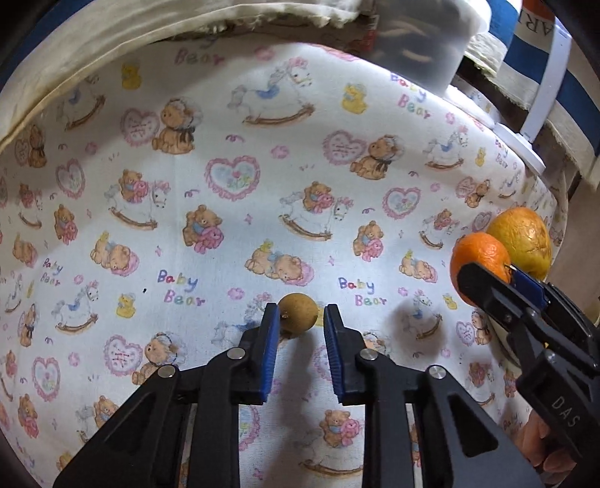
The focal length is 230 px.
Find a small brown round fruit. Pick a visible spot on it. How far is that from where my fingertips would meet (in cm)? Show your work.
Where the fingertips would meet: at (298, 310), depth ≈ 13.1 cm
Small brown round fruit: at (298, 312), depth ≈ 12.4 cm
Ahead = object depth - fingertip depth = 12.4 - 13.1 = -0.7 cm
Right of the fingertips ≈ 0.0 cm
Down from the fingertips ≈ 0.0 cm
Straight-line distance = √(ahead² + right² + down²) = √((-0.7)² + 0.0² + 0.0²) = 0.7 cm
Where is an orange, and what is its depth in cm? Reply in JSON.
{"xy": [477, 247], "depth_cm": 10.0}
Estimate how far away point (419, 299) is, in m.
0.18
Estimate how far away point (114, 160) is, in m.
0.11
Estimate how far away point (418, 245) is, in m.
0.20
